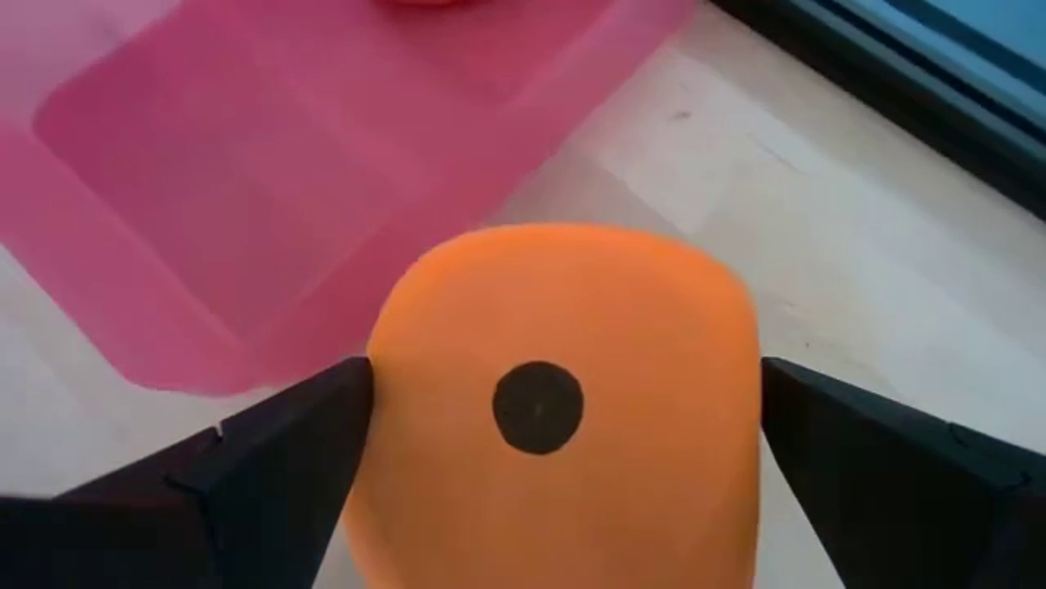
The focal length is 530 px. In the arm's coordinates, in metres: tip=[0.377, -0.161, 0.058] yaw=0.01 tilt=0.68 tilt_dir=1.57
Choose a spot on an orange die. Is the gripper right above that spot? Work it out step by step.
Orange die: pixel (564, 393)
Going straight down, the gripper lands at: (567, 388)
Gap right in the picture: about -0.001 m
Gap up in the picture: about -0.001 m
Picture right, in the arm's axes = (cos(yaw), sin(yaw)) = (cos(0.01), sin(0.01)) = (1.000, 0.010)
Picture up, in the arm's axes = (-sin(yaw), cos(yaw)) = (-0.010, 1.000)
Move = gap right * picture right + gap up * picture up = -0.001 * (1.000, 0.010) + (-0.001) * (-0.010, 1.000) = (-0.001, -0.001) m
Goal = tip + move = (0.377, -0.161) + (-0.001, -0.001) = (0.376, -0.162) m
Length of the move = sqrt((-0.001)^2 + (-0.001)^2) = 0.001 m
Lined up (within 0.02 m)? 0.001 < 0.02, so yes
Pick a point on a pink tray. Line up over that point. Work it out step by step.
Pink tray: pixel (312, 182)
Going straight down, the gripper lands at: (567, 388)
Gap right in the picture: about -0.089 m
Gap up in the picture: about 0.087 m
Picture right, in the arm's axes = (cos(yaw), sin(yaw)) = (cos(0.01), sin(0.01)) = (1.000, 0.010)
Picture up, in the arm's axes = (-sin(yaw), cos(yaw)) = (-0.010, 1.000)
Move = gap right * picture right + gap up * picture up = -0.089 * (1.000, 0.010) + 0.087 * (-0.010, 1.000) = (-0.090, 0.086) m
Goal = tip + move = (0.377, -0.161) + (-0.090, 0.086) = (0.287, -0.075) m
Length of the move = sqrt((-0.090)^2 + 0.086^2) = 0.124 m
Lined up to begin with (within 0.02 m)? 0.124 >= 0.02, so no
